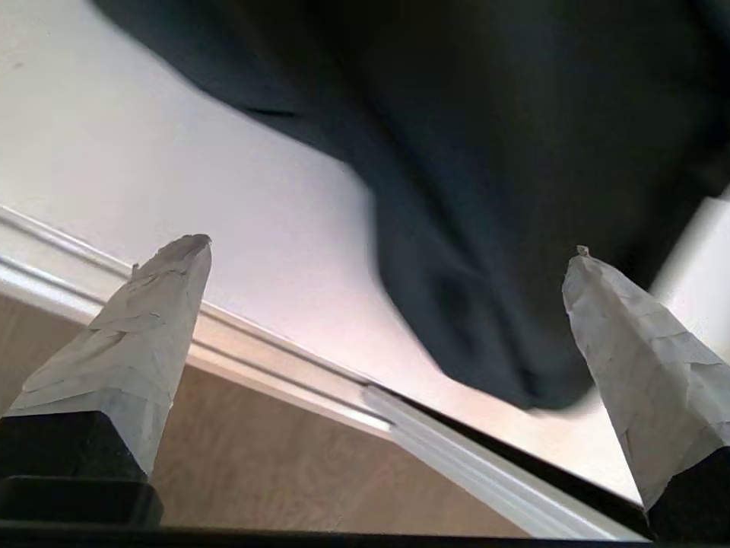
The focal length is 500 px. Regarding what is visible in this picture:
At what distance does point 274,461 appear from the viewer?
85.0 cm

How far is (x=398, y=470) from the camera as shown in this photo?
1.038 metres

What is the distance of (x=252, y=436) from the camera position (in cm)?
81.6

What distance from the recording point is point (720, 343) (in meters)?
0.522

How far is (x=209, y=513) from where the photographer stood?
2.585 feet

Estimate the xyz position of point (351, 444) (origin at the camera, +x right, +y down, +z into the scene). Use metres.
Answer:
(-0.026, 0.329, 0.949)

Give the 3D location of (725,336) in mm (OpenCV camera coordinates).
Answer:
(374, 65, 523)

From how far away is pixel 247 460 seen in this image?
0.817 metres

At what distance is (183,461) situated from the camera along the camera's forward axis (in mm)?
750

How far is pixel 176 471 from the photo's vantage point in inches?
29.37

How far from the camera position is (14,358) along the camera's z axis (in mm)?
597

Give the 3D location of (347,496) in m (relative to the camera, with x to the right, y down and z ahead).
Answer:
(-0.034, 0.439, 0.964)
